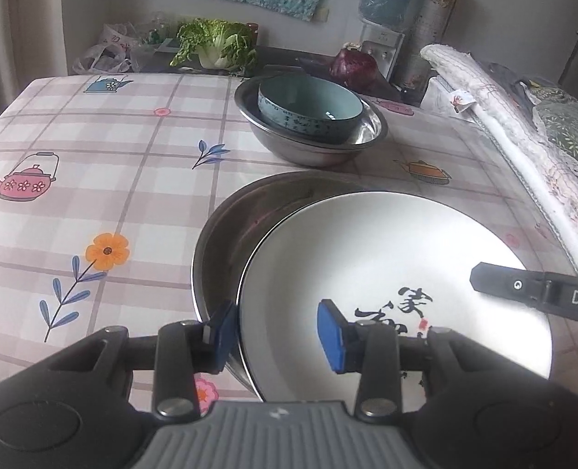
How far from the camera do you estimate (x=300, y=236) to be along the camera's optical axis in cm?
19.4

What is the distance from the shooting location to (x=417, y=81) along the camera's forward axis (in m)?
1.893

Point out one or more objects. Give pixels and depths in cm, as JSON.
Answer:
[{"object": "steel basin", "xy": [307, 148], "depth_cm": 30.6}, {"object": "teal bowl", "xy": [312, 107], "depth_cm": 38.3}, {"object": "white plate", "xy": [390, 263], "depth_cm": 20.6}, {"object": "steel plate", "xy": [224, 235], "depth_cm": 22.8}, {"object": "bench", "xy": [90, 171], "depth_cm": 28.7}]

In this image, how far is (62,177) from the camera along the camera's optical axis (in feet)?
0.900

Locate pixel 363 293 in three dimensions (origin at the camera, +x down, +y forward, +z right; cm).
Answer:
(3.5, 19.6, 4.3)

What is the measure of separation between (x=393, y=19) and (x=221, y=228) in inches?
74.46

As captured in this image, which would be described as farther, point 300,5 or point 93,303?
point 300,5

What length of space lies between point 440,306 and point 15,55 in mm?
1803

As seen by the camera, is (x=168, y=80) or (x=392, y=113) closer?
(x=168, y=80)

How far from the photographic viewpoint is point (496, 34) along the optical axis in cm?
170.4

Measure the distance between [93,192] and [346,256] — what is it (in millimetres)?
225

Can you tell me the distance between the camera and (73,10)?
1.125 metres

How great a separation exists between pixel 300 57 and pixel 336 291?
0.702 m

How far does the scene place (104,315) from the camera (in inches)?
7.93

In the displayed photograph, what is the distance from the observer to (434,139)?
0.467 metres

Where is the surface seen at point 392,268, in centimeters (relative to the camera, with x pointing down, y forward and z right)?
(2.1, 20.6, 6.4)

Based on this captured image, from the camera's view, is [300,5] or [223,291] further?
[300,5]

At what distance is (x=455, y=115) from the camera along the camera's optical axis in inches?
27.12
